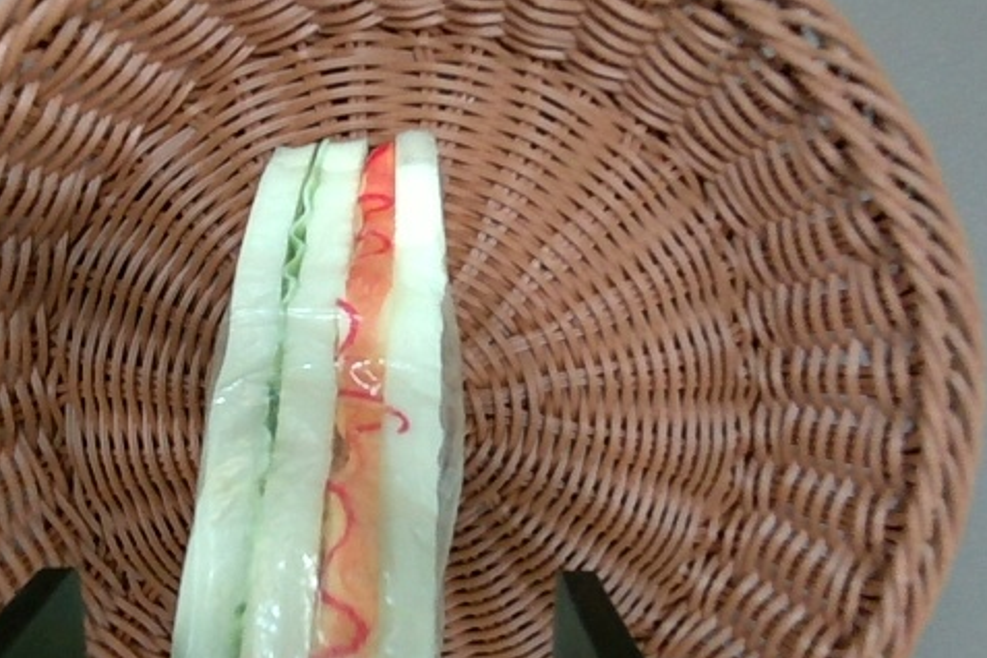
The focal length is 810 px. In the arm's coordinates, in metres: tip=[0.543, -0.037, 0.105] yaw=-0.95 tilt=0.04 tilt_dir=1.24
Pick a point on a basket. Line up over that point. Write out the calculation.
Basket: pixel (721, 323)
Where the gripper would land: (324, 582)
Offset right in the picture ≈ 0.112 m
Offset up in the picture ≈ 0.040 m
Picture right, in the arm's axes = (cos(yaw), sin(yaw)) = (cos(-0.95), sin(-0.95)) = (0.582, -0.813)
Picture up, in the arm's axes = (-sin(yaw), cos(yaw)) = (0.813, 0.582)
Move = offset right · picture right + offset up · picture up = 0.112 · (0.582, -0.813) + 0.040 · (0.813, 0.582) = (0.098, -0.068) m
Target = tip + move = (0.543, -0.037) + (0.098, -0.068) = (0.641, -0.105) m
Length of the move = √(0.098² + (-0.068)²) = 0.119 m
Lined up before the move (within 0.02 m)? 0.119 ≥ 0.02, so no
